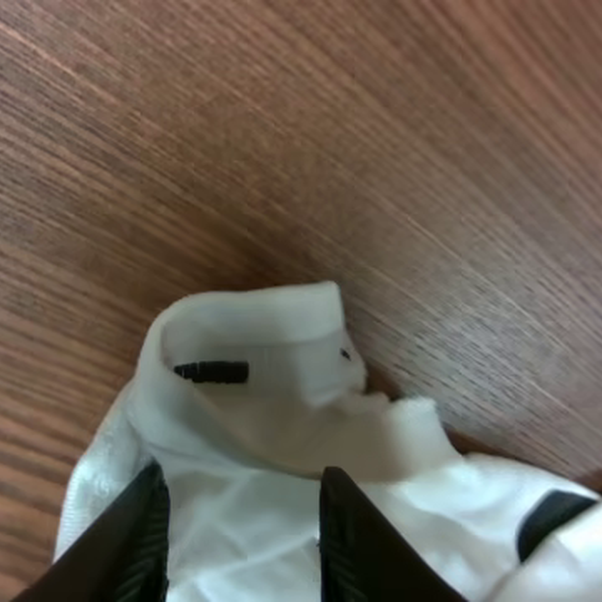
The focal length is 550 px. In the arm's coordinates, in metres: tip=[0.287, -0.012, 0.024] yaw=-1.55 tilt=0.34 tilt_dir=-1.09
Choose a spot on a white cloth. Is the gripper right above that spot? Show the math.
White cloth: pixel (241, 440)
Where the gripper would land: (210, 426)
Offset right in the image ≈ 0.007 m
Offset up in the image ≈ -0.005 m
Image right, in the arm's axes = (cos(yaw), sin(yaw)) = (cos(-1.55), sin(-1.55)) = (0.021, -1.000)
Image up, in the arm's axes = (-sin(yaw), cos(yaw)) = (1.000, 0.021)
Move = offset right × image right + offset up × image up = 0.007 × (0.021, -1.000) + (-0.005) × (1.000, 0.021) = (-0.005, -0.007) m
Target = tip + move = (0.287, -0.012) + (-0.005, -0.007) = (0.282, -0.019) m
Distance to move = √((-0.005)² + (-0.007)²) = 0.009 m
Lined up (within 0.02 m)? 0.009 < 0.02, so yes
